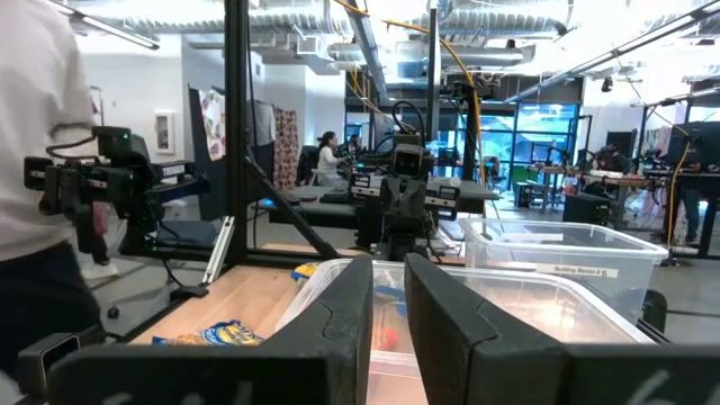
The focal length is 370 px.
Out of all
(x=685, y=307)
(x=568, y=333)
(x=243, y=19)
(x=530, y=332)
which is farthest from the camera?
(x=685, y=307)

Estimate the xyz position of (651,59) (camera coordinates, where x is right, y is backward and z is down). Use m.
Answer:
(3.792, -4.649, -1.868)

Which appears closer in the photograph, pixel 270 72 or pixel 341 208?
pixel 341 208

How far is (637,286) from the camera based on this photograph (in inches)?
16.58

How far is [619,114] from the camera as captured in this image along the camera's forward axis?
4.91 metres

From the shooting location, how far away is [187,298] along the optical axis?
0.62 metres

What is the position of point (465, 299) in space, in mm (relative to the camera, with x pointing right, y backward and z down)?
(22, -75, 20)

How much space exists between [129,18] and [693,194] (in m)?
6.34

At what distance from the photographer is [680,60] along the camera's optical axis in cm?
456.6

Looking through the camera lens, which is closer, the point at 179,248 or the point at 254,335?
the point at 254,335

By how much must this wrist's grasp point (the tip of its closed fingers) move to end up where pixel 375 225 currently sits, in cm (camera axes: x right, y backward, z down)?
(4.0, -92.9, 4.2)

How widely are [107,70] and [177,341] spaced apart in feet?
18.04

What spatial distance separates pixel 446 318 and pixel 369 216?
3.226 feet

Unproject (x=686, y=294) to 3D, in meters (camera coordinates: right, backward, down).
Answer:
(2.640, -2.896, 0.721)

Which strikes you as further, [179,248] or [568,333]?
[179,248]

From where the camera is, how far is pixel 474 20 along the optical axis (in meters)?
4.03

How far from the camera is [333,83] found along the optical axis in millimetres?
5418

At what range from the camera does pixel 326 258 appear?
2.565 ft

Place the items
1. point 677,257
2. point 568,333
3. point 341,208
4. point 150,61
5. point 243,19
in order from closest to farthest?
1. point 568,333
2. point 243,19
3. point 341,208
4. point 677,257
5. point 150,61

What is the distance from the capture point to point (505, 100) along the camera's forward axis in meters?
5.23

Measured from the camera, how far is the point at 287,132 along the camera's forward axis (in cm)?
534.0

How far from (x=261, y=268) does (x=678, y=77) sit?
5995 millimetres

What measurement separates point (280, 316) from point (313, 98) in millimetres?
5243

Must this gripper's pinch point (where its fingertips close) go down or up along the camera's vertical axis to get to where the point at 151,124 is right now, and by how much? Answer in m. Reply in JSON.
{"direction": "up", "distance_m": 1.064}

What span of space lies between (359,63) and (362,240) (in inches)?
187.21

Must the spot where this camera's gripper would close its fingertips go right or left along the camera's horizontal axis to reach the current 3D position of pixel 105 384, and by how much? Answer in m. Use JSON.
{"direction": "left", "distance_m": 0.035}

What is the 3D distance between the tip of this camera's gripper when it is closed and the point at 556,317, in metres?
0.35
